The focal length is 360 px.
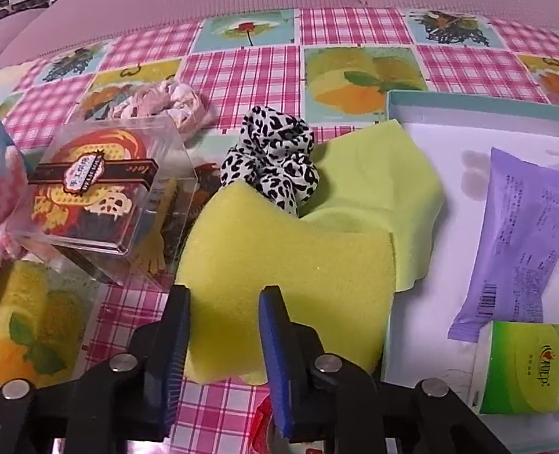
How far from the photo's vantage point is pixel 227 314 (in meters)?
0.12

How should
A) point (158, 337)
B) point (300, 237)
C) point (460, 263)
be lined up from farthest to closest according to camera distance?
1. point (460, 263)
2. point (300, 237)
3. point (158, 337)

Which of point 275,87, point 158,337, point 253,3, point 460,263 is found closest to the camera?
point 158,337

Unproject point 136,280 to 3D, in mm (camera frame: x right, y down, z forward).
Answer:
(-85, 33, 200)

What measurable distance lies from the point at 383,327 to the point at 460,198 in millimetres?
115

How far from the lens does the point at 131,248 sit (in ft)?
0.55

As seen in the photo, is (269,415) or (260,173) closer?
(269,415)

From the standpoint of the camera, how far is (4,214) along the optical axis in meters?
0.23

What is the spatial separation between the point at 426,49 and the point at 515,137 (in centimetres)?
13.9

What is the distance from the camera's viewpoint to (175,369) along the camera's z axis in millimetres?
80

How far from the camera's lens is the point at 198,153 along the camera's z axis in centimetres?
27.0

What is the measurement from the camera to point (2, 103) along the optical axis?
0.37m

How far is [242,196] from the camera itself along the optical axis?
13.7 centimetres

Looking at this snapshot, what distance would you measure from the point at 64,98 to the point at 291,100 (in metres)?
0.27

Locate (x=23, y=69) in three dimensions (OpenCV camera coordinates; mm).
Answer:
(-398, -249, 417)

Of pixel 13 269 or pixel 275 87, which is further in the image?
pixel 275 87

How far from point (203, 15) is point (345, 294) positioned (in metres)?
0.44

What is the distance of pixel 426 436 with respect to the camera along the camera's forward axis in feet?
0.19

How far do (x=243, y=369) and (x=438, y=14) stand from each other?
1.421 ft

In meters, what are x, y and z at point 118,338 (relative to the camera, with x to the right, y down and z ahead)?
(-0.097, 0.071, 0.198)

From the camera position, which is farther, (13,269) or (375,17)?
(375,17)

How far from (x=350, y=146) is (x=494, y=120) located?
0.13 metres

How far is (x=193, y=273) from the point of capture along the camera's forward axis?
0.404 ft
